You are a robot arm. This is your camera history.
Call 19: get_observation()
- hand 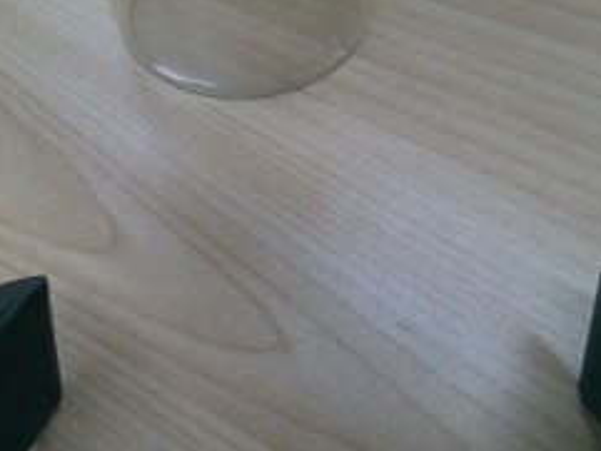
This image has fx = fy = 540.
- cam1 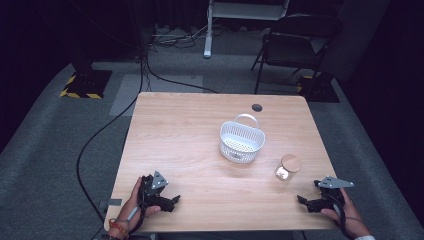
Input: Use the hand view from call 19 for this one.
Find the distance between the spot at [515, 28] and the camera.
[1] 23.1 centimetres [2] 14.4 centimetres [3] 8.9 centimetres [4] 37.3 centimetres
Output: [2] 14.4 centimetres
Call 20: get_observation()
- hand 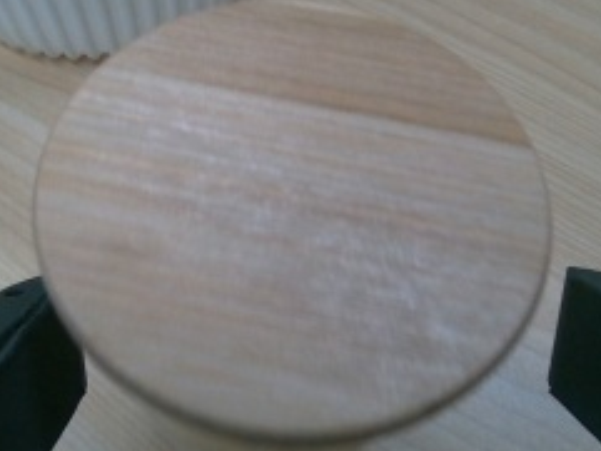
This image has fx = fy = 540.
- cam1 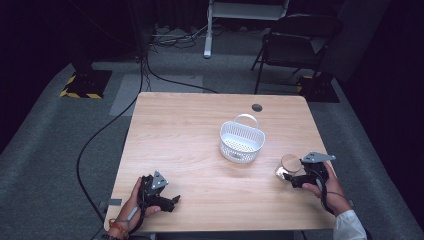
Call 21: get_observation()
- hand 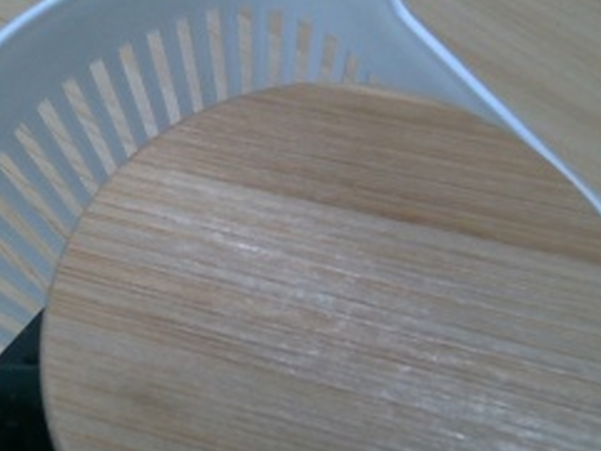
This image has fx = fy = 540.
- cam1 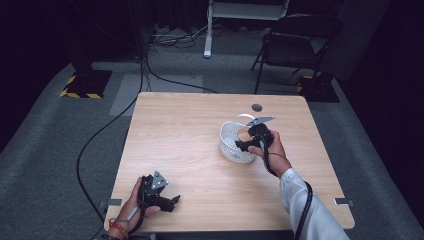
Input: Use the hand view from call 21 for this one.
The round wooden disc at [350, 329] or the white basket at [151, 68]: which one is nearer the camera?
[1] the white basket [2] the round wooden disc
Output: [2] the round wooden disc
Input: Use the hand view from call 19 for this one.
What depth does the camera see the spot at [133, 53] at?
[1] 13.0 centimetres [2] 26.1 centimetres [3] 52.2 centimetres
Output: [1] 13.0 centimetres
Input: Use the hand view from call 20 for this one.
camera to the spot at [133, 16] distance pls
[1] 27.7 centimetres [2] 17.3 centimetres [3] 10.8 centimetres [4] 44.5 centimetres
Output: [2] 17.3 centimetres
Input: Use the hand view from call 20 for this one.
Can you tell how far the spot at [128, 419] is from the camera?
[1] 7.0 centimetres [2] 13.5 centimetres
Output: [2] 13.5 centimetres
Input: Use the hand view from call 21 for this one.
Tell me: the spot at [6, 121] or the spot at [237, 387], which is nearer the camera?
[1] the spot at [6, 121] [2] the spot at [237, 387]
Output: [2] the spot at [237, 387]
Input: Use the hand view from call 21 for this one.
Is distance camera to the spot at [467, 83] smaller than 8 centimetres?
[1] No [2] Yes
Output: [1] No
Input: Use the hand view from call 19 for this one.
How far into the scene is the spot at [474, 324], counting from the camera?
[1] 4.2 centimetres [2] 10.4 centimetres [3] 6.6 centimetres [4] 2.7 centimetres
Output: [2] 10.4 centimetres
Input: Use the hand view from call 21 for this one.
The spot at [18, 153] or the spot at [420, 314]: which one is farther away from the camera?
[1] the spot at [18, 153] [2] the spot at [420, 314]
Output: [1] the spot at [18, 153]
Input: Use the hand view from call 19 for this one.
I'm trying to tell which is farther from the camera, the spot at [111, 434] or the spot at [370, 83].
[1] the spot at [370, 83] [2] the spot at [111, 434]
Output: [1] the spot at [370, 83]
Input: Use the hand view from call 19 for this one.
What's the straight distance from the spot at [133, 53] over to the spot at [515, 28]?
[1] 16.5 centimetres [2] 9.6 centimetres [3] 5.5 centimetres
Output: [2] 9.6 centimetres
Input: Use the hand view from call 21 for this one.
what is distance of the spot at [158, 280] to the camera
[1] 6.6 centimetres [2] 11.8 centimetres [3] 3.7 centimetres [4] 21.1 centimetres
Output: [1] 6.6 centimetres
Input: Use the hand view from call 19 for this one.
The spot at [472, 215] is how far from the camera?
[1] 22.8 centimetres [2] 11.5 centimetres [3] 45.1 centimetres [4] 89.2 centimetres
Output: [2] 11.5 centimetres
